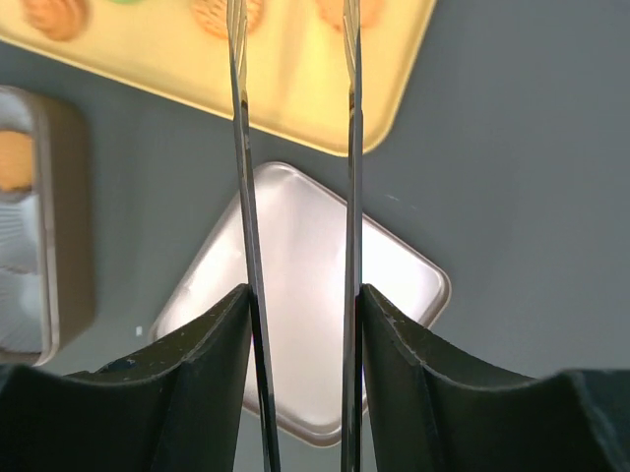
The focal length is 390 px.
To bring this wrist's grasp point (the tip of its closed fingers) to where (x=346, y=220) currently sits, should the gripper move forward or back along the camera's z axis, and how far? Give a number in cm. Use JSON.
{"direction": "forward", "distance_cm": 15.5}

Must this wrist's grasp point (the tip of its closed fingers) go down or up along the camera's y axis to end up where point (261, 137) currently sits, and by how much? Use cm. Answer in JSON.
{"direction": "up", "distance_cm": 9.7}

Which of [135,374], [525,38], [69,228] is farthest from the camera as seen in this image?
[525,38]

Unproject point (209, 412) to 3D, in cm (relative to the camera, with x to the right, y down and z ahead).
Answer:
(-2.3, 3.7, 8.2)

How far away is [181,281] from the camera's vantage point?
307mm

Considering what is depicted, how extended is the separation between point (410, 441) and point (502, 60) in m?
0.302

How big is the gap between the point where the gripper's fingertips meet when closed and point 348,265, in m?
0.164

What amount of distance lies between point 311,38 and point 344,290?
193 millimetres

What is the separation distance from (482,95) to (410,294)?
0.541 feet

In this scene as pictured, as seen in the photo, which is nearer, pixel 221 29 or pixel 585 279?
pixel 221 29

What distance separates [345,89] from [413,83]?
2.06 inches

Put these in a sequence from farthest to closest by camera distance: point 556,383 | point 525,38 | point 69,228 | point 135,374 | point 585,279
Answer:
point 585,279
point 525,38
point 69,228
point 135,374
point 556,383

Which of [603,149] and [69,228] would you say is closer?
[69,228]

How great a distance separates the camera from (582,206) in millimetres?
313

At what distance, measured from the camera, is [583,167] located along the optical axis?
30.7cm

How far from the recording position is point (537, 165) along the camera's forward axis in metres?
0.304

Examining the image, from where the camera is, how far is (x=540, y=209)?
1.021ft

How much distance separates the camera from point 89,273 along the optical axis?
295 millimetres

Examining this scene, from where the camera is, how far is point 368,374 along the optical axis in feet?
0.398

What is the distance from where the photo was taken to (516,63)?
0.948 feet

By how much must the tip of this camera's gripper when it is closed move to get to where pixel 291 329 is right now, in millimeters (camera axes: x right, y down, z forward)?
(-15, 55, 170)

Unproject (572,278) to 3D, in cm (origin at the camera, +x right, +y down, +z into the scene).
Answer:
(21.9, 3.4, 32.4)

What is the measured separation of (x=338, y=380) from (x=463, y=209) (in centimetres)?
17.6

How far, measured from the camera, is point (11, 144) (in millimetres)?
262

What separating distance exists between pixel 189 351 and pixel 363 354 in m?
0.069

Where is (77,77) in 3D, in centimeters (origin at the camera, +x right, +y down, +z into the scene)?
(-17.2, -11.7, 27.5)

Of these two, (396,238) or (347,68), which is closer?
(347,68)
